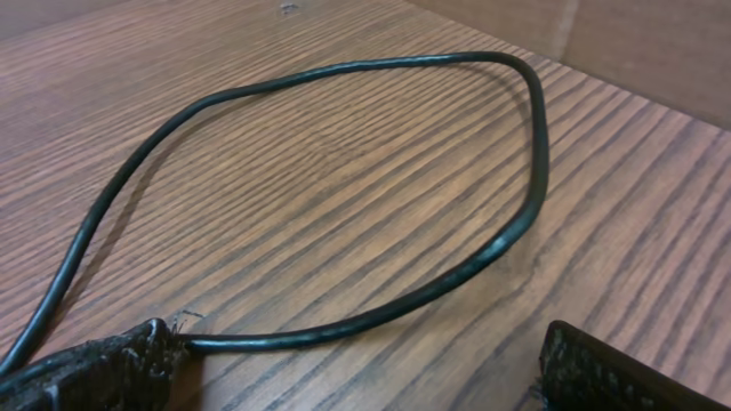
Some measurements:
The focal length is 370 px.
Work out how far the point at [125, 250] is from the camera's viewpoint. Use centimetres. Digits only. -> 11.9
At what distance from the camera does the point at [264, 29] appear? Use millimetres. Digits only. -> 211
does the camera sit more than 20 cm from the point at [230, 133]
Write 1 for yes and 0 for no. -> 0
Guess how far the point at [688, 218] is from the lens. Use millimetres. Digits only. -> 116
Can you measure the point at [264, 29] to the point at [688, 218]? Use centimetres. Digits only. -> 21.3
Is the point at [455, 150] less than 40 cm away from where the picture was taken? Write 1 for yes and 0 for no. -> 1
